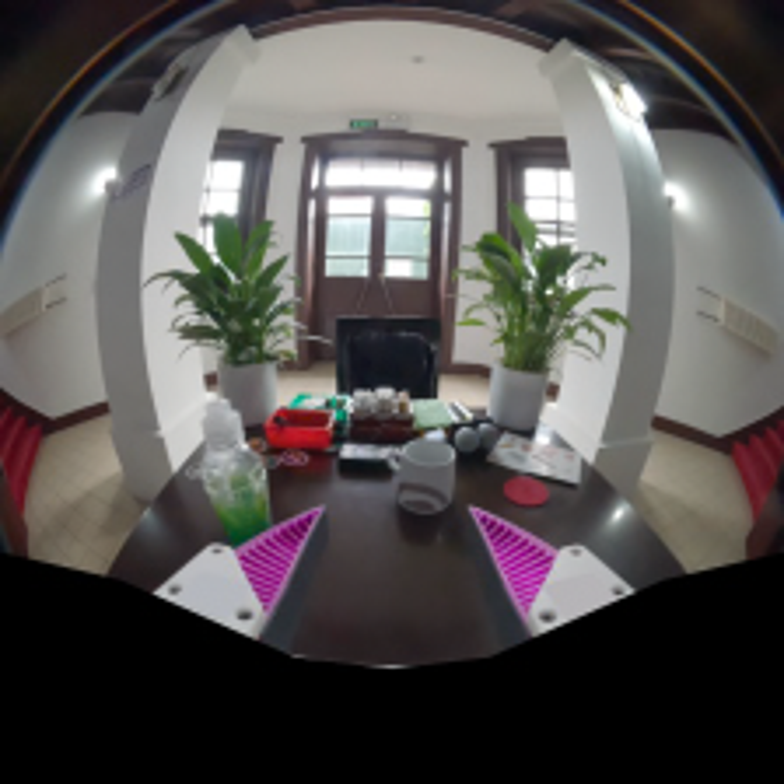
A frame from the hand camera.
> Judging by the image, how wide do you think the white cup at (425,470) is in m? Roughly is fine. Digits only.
0.08
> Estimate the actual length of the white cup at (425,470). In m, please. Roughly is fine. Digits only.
0.11
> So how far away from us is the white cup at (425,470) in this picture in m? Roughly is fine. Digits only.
0.43
